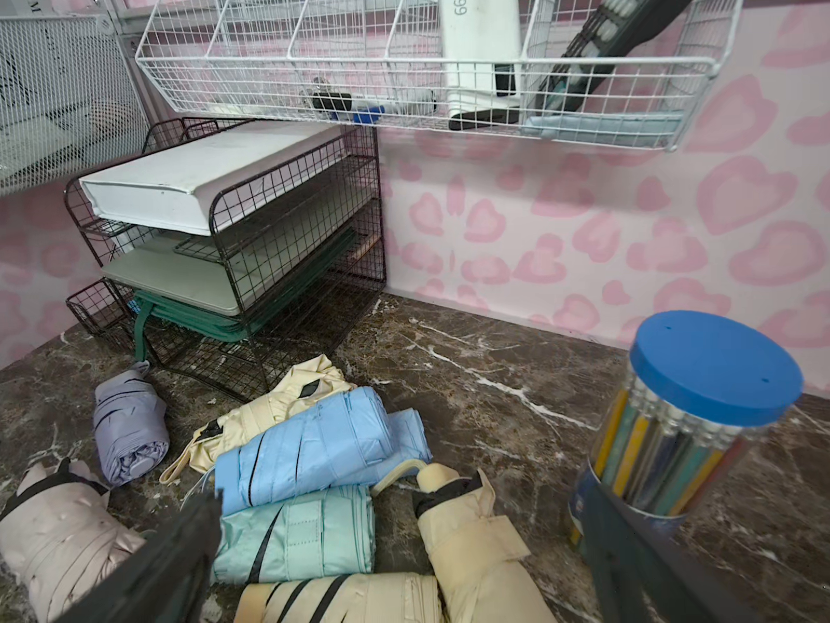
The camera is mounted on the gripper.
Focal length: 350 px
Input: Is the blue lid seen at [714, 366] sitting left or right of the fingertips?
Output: Right, no doubt.
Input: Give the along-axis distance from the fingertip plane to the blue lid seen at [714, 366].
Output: I'd say 8.9cm.
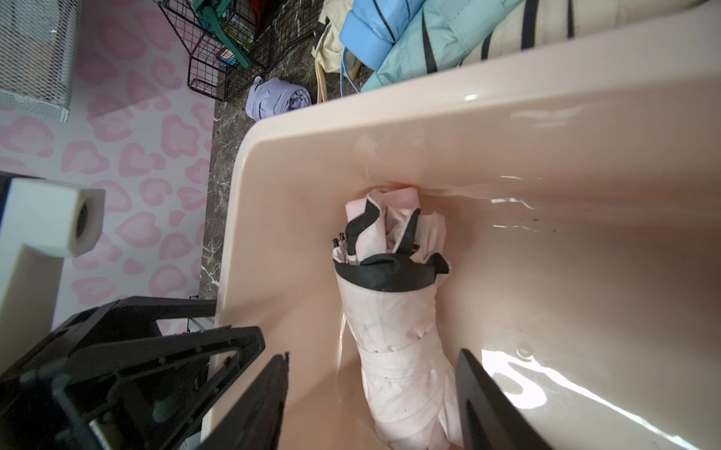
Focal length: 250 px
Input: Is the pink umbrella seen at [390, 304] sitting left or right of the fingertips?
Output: Right, no doubt.
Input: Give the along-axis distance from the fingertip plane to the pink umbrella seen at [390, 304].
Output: I'd say 5.3cm.
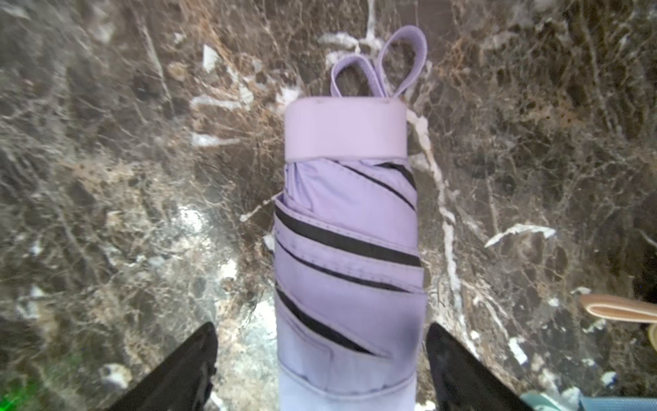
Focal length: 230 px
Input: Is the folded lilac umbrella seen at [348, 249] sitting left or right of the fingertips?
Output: Right, no doubt.
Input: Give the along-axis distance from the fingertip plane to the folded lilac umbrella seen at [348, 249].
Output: I'd say 0.9cm.
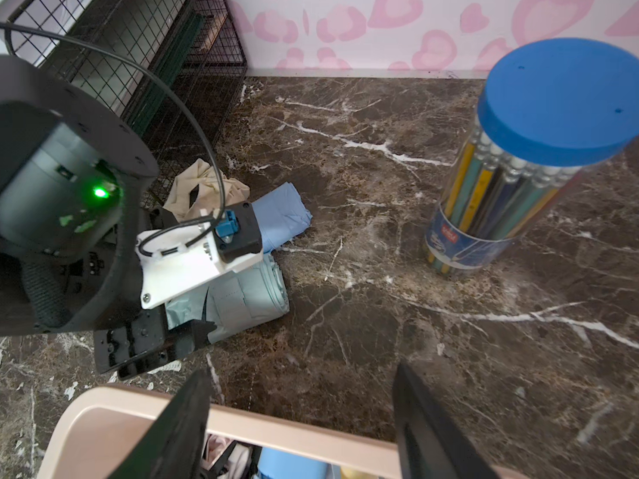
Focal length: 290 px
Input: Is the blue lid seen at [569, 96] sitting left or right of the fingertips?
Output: Right, no doubt.
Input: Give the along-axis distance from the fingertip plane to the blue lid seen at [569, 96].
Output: I'd say 8.7cm.
